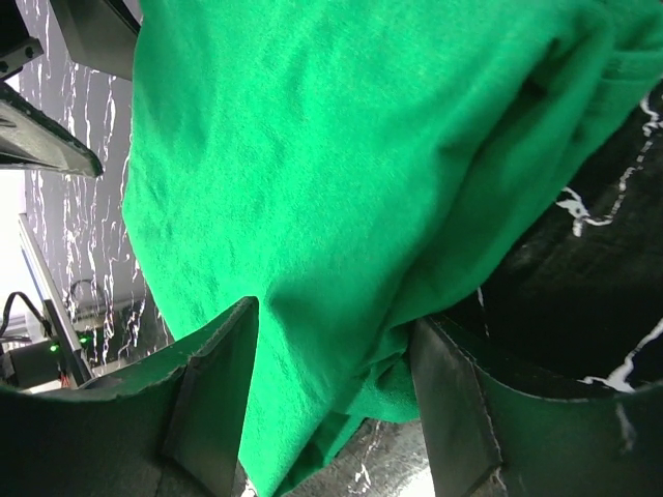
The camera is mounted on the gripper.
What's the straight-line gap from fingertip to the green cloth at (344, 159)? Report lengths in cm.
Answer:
5.2
